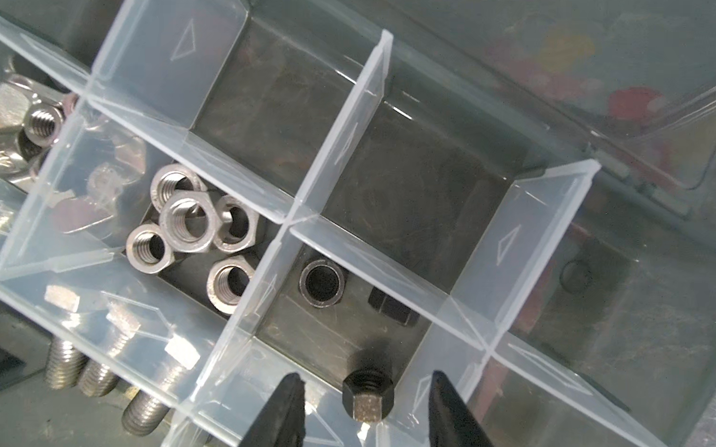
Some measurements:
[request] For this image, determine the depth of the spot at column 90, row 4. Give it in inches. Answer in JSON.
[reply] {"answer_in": 6.0}
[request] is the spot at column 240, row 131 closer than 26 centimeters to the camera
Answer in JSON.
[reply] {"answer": true}
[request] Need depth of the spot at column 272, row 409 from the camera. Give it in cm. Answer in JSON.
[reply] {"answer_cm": 8.0}
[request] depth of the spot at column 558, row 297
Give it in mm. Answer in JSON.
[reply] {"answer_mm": 151}
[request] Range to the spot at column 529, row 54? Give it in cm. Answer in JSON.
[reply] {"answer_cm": 14.6}
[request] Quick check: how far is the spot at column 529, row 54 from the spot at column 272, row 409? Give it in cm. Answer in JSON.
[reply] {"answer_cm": 16.9}
